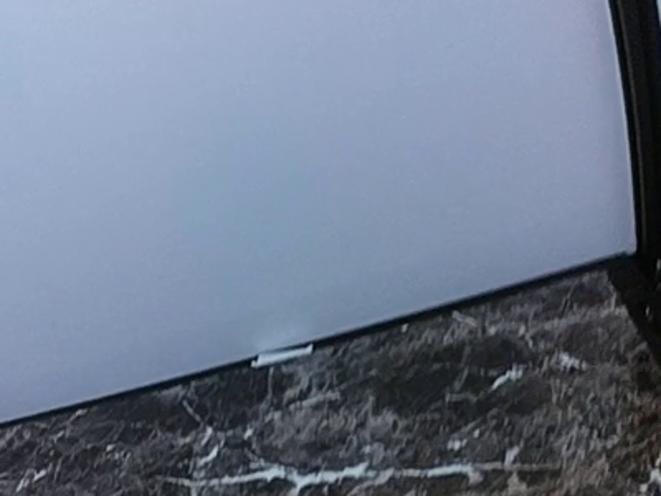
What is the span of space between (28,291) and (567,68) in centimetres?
55.1

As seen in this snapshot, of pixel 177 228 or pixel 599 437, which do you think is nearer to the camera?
pixel 599 437

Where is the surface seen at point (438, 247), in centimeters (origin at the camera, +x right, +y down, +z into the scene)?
(9.7, -0.1, 50.2)

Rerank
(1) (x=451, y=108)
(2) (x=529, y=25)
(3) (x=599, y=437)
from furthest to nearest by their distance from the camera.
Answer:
1. (1) (x=451, y=108)
2. (2) (x=529, y=25)
3. (3) (x=599, y=437)

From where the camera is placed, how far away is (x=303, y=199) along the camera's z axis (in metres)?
0.480

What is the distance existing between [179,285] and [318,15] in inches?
10.97

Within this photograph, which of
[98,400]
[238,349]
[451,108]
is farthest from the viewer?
[98,400]

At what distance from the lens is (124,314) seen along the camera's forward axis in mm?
550

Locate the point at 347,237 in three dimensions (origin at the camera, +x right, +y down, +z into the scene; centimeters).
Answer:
(1.5, -0.9, 49.8)

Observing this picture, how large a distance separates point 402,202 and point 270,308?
16.5 cm

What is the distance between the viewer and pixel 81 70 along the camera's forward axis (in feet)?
1.383

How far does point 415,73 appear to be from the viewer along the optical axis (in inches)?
16.64

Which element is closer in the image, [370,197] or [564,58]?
[564,58]

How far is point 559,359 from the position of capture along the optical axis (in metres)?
0.403

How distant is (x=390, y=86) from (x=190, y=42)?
0.520 ft

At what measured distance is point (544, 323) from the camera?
440 mm

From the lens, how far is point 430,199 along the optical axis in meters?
0.477

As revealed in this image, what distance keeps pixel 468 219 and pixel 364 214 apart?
0.091 m

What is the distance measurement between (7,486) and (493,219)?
57.3 centimetres

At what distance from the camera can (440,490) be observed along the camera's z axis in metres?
0.349

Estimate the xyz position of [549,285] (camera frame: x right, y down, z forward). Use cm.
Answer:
(19.3, 3.1, 47.5)

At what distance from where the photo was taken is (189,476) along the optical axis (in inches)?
17.35

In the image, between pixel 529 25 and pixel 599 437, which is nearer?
pixel 599 437
